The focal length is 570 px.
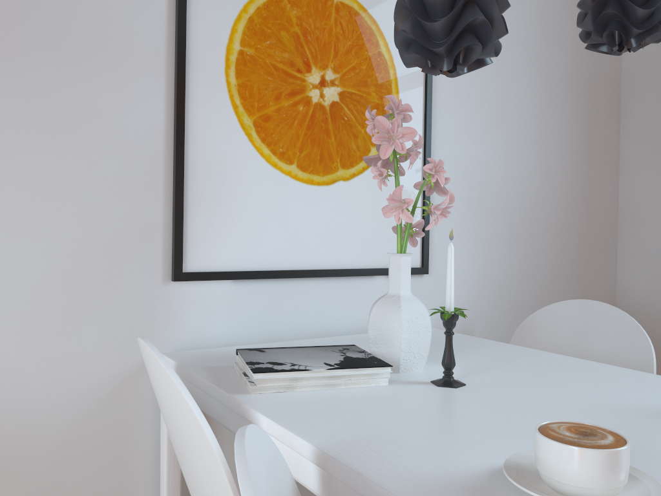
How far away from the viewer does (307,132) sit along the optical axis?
152 centimetres

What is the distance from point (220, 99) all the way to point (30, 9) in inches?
17.2

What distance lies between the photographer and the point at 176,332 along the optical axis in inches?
53.0

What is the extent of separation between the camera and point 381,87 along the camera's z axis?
1.65 m

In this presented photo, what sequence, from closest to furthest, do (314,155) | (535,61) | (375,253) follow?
(314,155) < (375,253) < (535,61)

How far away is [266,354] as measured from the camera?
112 centimetres

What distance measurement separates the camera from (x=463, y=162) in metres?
1.86

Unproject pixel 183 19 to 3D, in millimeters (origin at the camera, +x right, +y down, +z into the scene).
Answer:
(-342, -533, 1318)

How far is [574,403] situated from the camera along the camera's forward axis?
0.98 m

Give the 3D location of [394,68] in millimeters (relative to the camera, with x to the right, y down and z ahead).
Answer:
(187, -526, 1679)

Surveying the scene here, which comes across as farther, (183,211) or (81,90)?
(183,211)

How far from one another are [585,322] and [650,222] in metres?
0.80

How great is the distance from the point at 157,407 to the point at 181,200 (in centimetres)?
49

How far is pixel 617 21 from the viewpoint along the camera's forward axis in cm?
110

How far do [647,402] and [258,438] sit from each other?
0.74m

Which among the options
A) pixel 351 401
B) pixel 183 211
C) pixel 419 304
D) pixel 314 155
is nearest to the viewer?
pixel 351 401

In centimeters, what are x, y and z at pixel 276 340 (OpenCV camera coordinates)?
(-14, 24, 150)

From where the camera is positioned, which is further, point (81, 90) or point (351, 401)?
point (81, 90)

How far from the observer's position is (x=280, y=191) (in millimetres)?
1480

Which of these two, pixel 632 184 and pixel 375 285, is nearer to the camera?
pixel 375 285

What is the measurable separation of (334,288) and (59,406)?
0.74 metres

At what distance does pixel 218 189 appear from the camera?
1.39m

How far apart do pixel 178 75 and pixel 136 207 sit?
321 mm
